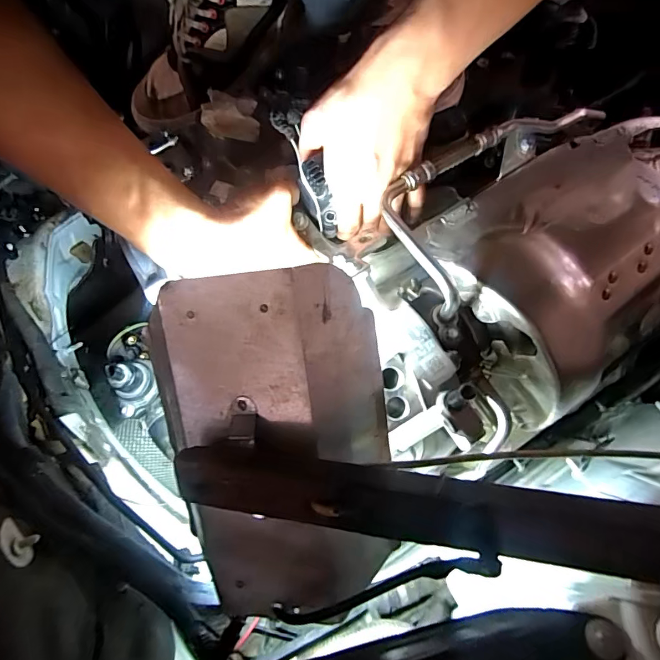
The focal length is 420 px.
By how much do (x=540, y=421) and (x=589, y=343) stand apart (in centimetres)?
7.1

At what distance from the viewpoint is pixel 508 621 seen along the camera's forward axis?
28.1 cm

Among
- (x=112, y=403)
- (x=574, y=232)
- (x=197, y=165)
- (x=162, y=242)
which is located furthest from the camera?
(x=112, y=403)

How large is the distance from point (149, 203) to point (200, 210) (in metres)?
0.032

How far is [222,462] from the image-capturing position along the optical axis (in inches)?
9.68

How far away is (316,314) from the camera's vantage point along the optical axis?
0.815 feet

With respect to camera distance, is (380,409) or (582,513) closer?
(380,409)

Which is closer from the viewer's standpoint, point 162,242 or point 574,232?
point 162,242

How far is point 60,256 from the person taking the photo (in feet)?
2.013

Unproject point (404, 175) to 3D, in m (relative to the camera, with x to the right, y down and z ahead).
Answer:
(0.056, -0.116, 0.313)

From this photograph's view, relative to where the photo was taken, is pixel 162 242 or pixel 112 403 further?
pixel 112 403

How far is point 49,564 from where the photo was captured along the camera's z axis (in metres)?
0.328

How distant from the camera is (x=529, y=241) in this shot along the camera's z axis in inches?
12.25

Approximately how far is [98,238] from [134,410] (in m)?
0.436

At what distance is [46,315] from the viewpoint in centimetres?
52.2

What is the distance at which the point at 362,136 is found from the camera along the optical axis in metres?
0.294

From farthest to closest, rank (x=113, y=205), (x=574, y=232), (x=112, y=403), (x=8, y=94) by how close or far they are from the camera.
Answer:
(x=112, y=403), (x=574, y=232), (x=113, y=205), (x=8, y=94)

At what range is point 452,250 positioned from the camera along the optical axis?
317 millimetres

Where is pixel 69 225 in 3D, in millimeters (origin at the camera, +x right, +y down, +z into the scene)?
(-399, -160, 637)

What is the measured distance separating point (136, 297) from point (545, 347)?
2.002 ft

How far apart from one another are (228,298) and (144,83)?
1.298 ft

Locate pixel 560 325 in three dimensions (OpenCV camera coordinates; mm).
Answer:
(156, -3, 289)

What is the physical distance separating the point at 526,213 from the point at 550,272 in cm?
6.3
